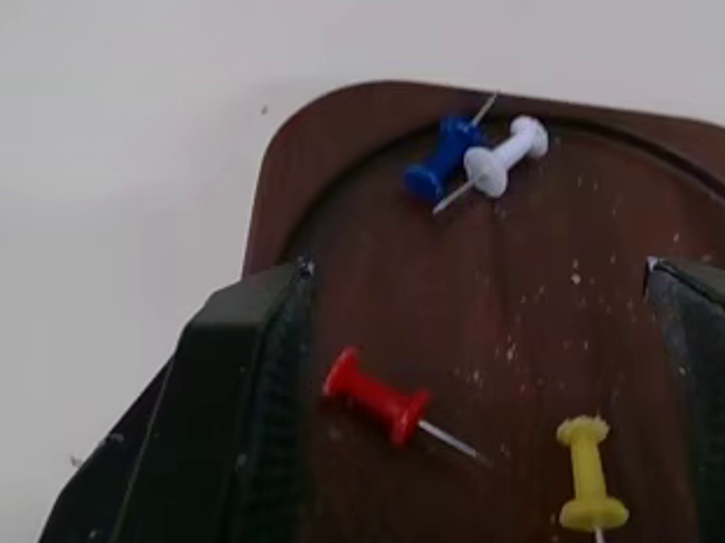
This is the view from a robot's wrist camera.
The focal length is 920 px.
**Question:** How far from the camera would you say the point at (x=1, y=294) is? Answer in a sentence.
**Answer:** Its depth is about 13.5 cm.

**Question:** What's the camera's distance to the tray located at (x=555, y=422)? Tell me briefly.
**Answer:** Depth: 13.0 cm.

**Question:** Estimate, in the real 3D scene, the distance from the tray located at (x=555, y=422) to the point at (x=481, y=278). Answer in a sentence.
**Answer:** My estimate is 2.4 cm.

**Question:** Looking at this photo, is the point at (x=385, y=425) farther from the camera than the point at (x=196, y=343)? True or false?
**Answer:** True.

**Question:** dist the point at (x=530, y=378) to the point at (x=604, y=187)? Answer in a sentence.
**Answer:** The distance is about 3.8 cm.

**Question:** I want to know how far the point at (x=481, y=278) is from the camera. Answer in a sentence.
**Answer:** It's 14.0 cm away.

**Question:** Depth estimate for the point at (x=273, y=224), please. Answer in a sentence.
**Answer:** It's 13.8 cm away.

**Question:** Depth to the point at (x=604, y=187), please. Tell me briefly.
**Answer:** Approximately 15.1 cm.

